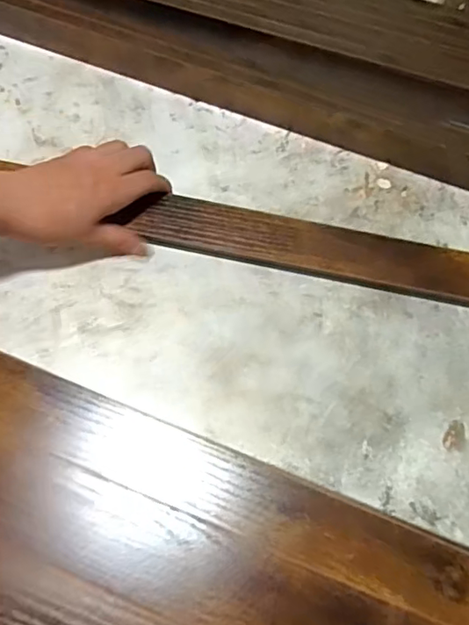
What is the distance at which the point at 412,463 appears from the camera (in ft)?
1.386

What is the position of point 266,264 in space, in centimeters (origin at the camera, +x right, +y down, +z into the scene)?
(2.6, -4.3, 47.0)

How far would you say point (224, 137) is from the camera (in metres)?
0.520

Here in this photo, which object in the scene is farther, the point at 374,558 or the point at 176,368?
the point at 176,368

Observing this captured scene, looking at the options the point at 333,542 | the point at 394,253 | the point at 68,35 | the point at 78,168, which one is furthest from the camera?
the point at 68,35

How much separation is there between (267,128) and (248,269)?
15.5 centimetres

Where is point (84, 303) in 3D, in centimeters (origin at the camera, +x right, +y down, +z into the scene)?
(-12.2, -0.9, 44.7)

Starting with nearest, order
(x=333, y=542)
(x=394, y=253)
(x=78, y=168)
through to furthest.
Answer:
(x=333, y=542), (x=78, y=168), (x=394, y=253)

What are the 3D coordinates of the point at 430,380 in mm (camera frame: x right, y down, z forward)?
(152, 50, 448)

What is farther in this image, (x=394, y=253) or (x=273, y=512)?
(x=394, y=253)

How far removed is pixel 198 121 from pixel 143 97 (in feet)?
0.200

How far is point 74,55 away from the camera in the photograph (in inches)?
21.21

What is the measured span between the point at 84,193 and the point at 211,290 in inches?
5.09

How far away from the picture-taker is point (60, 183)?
404mm

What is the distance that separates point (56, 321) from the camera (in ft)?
1.443

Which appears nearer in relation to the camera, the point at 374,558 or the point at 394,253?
the point at 374,558

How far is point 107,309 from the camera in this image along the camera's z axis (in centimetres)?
44.7

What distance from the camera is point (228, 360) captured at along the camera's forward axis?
43.8 cm

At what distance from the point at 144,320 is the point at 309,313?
134 mm

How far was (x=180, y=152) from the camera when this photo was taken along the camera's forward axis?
1.675 ft

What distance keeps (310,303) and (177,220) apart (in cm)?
13.1

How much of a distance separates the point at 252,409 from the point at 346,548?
12.6cm

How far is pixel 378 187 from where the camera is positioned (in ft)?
1.678
